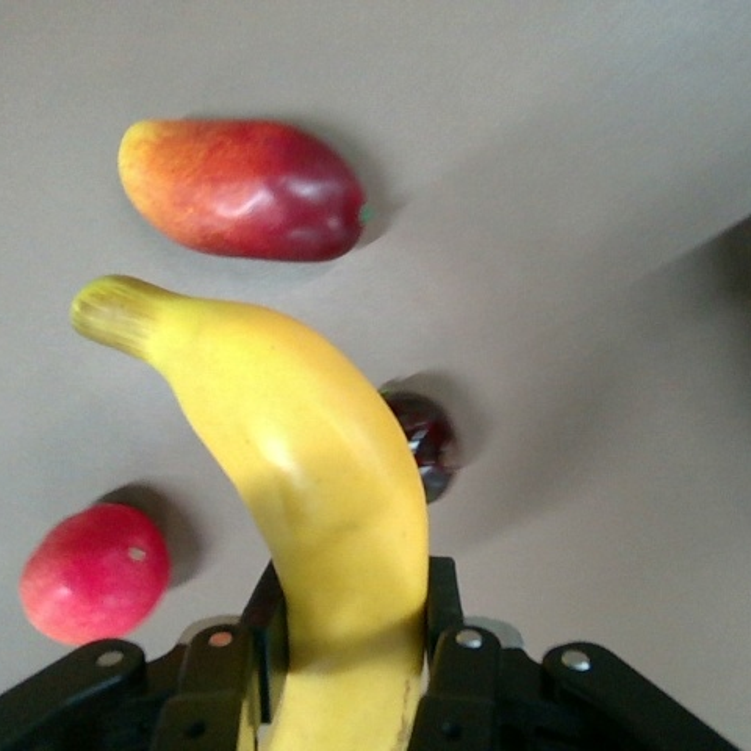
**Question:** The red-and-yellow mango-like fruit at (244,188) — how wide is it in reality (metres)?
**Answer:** 0.062 m.

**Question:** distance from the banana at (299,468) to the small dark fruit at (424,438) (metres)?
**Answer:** 0.188 m.

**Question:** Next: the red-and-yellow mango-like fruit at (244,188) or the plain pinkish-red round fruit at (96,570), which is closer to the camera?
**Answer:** The red-and-yellow mango-like fruit.

